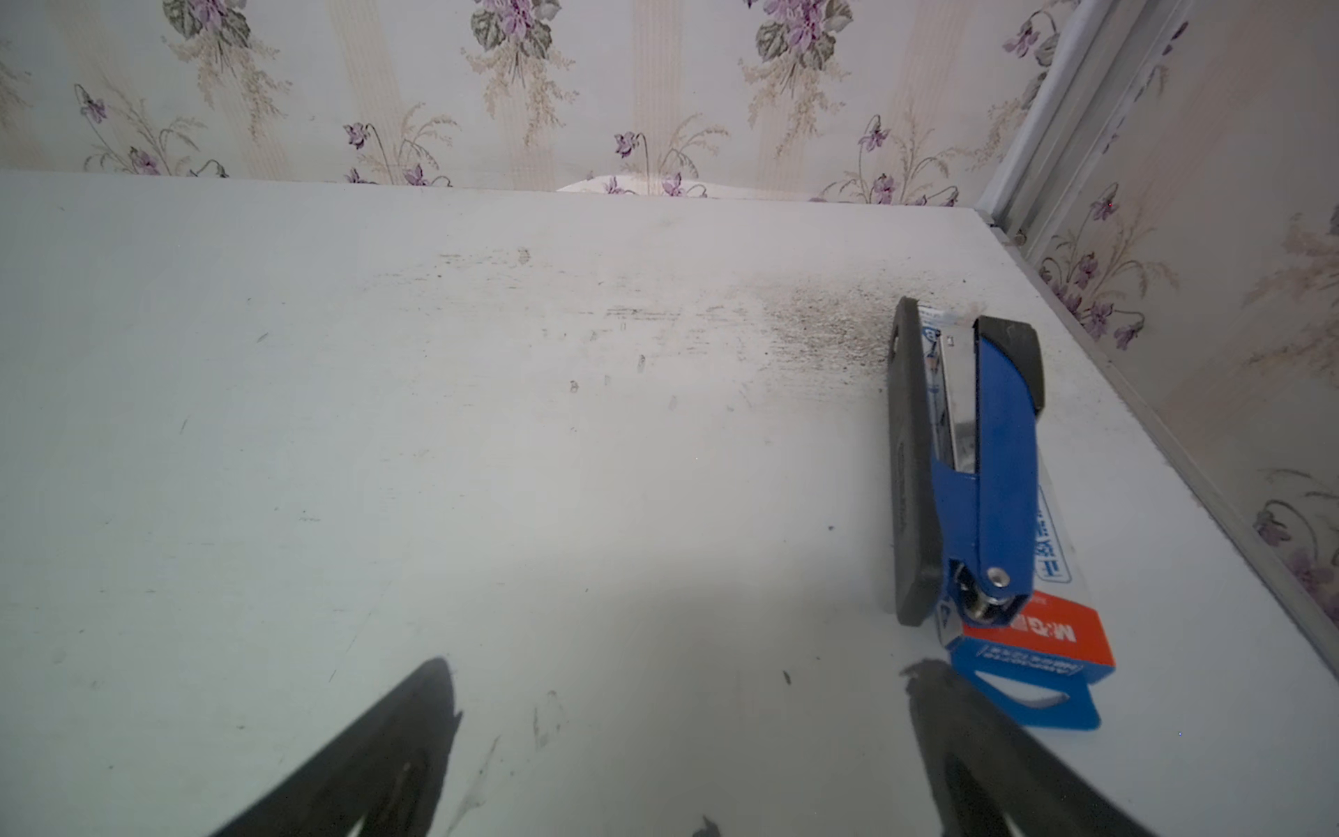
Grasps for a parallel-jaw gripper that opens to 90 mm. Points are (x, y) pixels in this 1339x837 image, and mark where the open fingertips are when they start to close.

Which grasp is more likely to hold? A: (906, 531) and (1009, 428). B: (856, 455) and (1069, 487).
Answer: B

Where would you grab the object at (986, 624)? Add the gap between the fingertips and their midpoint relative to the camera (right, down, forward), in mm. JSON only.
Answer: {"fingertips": [[858, 453], [1073, 495]], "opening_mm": 89, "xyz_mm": [125, 24, 206]}

